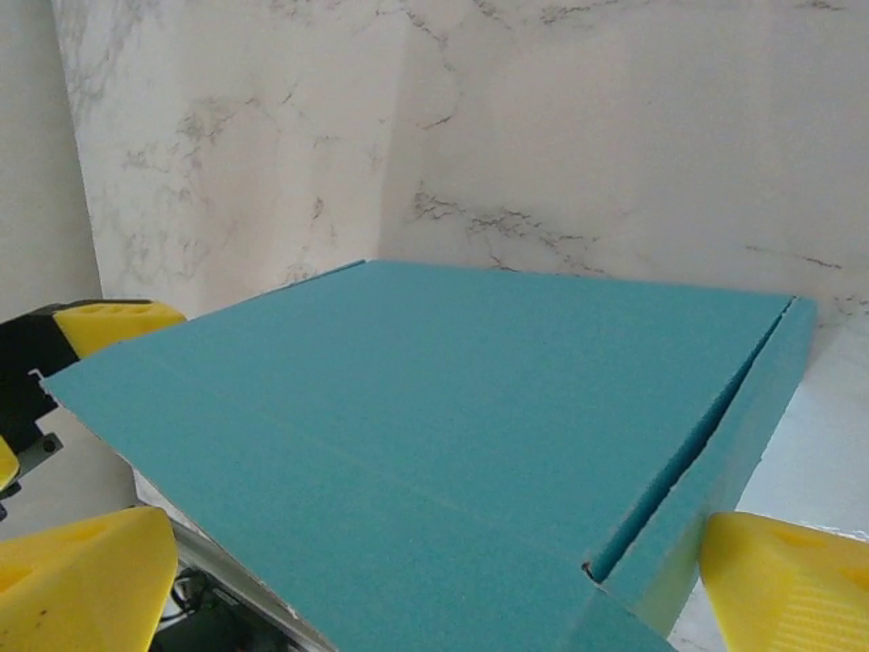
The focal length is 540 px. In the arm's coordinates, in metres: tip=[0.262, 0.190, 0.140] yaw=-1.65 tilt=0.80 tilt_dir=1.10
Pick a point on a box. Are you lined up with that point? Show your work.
Box: at (448, 423)
Spot straight below the gripper: (437, 536)
Error right in the picture: about -0.017 m, ignoring height (the point only appears right of the landing spot because of the viewpoint)
Error up in the picture: about 0.012 m
Picture right, in the arm's axes = (cos(yaw), sin(yaw)) = (cos(-1.65), sin(-1.65)) = (-0.079, -0.997)
Picture up, in the arm's axes = (-sin(yaw), cos(yaw)) = (0.997, -0.079)
Move = error right * picture right + error up * picture up = -0.017 * (-0.079, -0.997) + 0.012 * (0.997, -0.079) = (0.013, 0.016) m
New position = tip + move = (0.262, 0.190) + (0.013, 0.016) = (0.275, 0.206) m
Distance to move = sqrt(0.013^2 + 0.016^2) = 0.021 m
Lined up (within 0.02 m)? 0.021 >= 0.02, so no
